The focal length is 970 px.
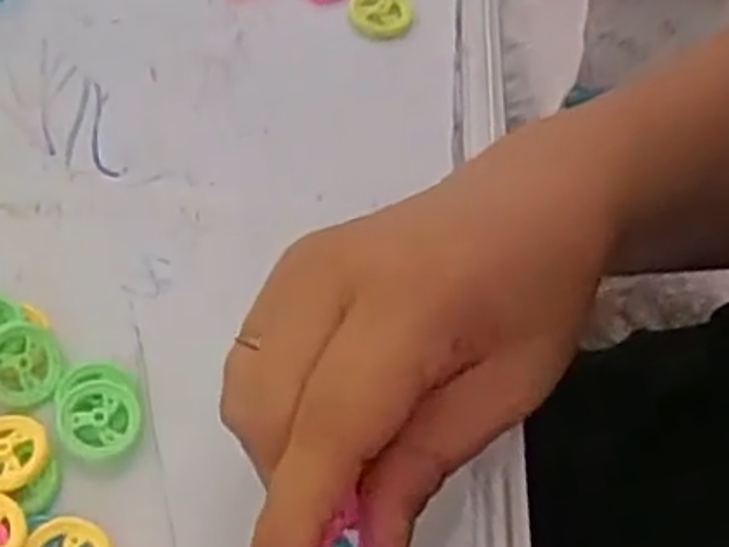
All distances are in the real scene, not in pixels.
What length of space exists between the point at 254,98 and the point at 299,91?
21mm

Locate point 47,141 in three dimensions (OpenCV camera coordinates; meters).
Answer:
(-0.134, -0.057, 0.397)

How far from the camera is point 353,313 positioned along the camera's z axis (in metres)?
0.25

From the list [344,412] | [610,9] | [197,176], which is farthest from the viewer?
[610,9]

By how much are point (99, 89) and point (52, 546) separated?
0.692 ft

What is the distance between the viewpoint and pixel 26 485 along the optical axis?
302 millimetres

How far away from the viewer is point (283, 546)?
0.776 feet

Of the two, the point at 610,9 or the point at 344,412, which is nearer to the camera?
the point at 344,412

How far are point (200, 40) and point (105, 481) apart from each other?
22.5 cm

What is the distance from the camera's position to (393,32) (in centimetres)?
46.9

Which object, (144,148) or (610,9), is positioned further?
(610,9)

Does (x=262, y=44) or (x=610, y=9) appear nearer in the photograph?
(x=262, y=44)

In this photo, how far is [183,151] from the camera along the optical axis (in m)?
0.41

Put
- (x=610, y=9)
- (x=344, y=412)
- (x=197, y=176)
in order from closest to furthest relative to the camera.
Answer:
(x=344, y=412) < (x=197, y=176) < (x=610, y=9)

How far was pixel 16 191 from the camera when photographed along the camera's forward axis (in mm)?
377

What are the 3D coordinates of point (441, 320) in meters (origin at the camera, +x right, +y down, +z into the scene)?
(0.018, 0.012, 0.249)

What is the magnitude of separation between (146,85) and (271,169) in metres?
0.07

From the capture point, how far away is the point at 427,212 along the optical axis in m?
0.29

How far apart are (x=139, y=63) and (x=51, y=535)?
0.750ft

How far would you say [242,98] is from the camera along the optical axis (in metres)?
0.44

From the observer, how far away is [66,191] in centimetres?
38.2

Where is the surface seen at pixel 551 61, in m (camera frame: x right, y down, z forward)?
(0.117, -0.138, 0.675)

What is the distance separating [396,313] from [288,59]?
0.24 metres
